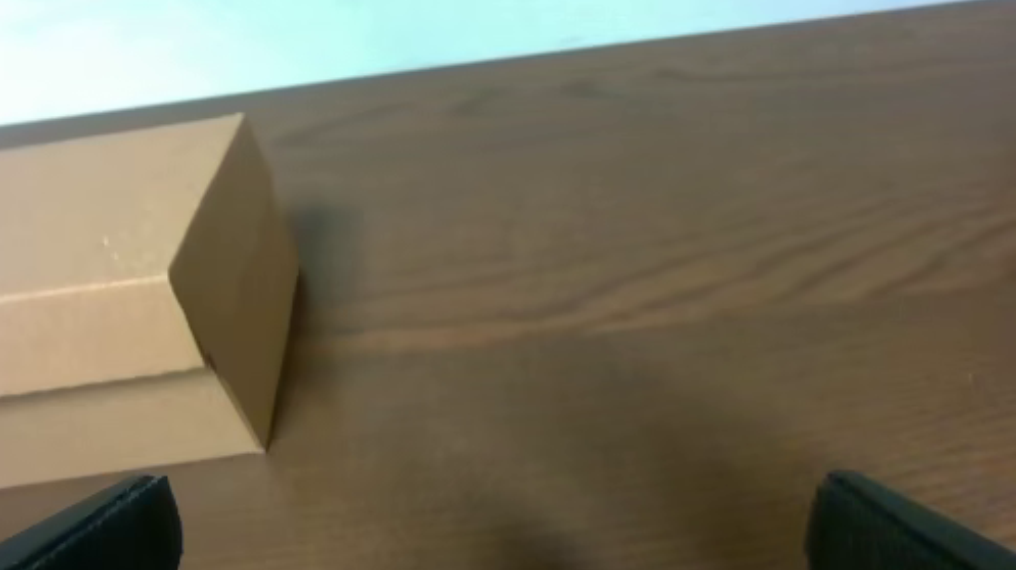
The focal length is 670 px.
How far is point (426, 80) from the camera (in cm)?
58.1
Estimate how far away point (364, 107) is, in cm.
55.5
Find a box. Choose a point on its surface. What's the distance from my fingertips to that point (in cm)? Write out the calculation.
Where the fingertips would meet: pixel (487, 524), depth ≈ 9.5 cm
Box: pixel (70, 270), depth ≈ 23.3 cm
Forward = object depth − fingertip depth = 23.3 − 9.5 = 13.8 cm
Right of the fingertips ≈ -14.8 cm
Down from the fingertips ≈ -3.9 cm
Total distance = √(forward² + right² + down²) = √(13.8² + (-14.8)² + (-3.9)²) = 20.6 cm
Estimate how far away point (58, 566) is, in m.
0.07
